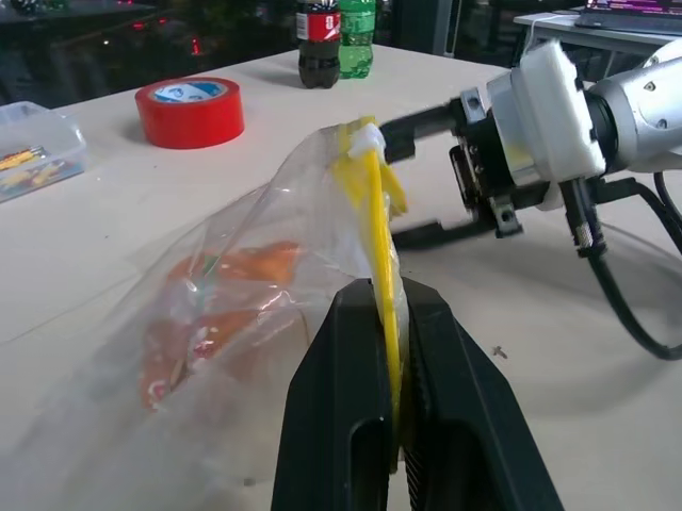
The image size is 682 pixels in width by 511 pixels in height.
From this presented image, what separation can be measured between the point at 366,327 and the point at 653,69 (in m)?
0.192

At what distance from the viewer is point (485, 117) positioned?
0.185m

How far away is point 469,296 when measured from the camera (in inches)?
9.70

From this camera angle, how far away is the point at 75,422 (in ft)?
0.600

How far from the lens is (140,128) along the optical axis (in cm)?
47.5

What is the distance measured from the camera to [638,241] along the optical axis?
0.969 ft

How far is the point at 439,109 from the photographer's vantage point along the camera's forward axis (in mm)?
199

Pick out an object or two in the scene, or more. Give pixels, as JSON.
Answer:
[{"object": "orange snacks", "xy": [226, 327]}, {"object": "clear plastic bag", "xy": [255, 298]}]

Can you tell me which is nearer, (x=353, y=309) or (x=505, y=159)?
(x=353, y=309)

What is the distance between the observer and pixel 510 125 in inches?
6.39

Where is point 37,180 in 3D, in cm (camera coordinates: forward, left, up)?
(36.1, 26.2, 6.7)

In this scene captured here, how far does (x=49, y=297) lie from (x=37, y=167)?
17.3 centimetres

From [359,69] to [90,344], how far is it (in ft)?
1.769

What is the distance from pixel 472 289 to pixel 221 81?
376 millimetres

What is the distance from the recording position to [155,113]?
1.370ft

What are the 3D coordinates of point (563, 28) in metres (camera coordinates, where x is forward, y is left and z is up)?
(1.198, -0.633, 0.661)

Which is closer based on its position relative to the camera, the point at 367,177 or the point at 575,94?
the point at 367,177

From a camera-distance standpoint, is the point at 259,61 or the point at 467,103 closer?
the point at 467,103
